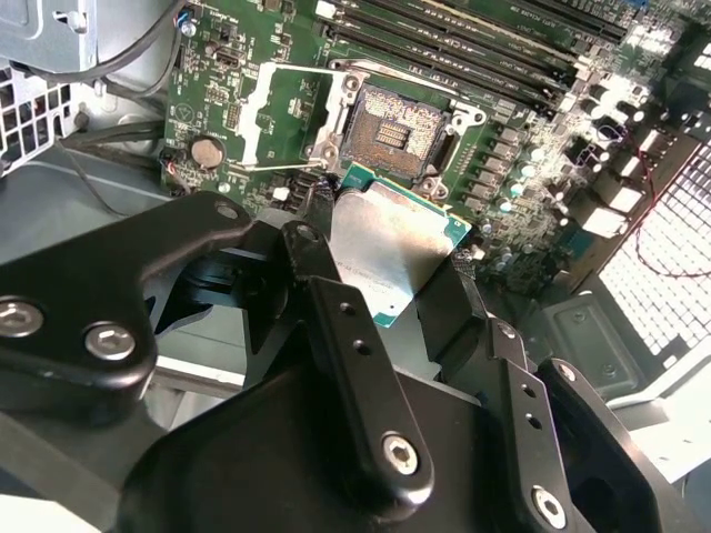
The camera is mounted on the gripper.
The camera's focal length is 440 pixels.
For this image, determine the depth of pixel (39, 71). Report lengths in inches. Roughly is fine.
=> 8 in
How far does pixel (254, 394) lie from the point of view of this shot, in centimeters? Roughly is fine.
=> 7 cm
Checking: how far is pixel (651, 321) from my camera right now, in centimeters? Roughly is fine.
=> 25 cm
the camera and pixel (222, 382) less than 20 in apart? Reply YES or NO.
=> YES
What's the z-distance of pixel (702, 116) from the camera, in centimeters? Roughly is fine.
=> 25 cm
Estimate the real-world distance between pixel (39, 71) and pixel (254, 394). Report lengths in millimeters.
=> 212 mm
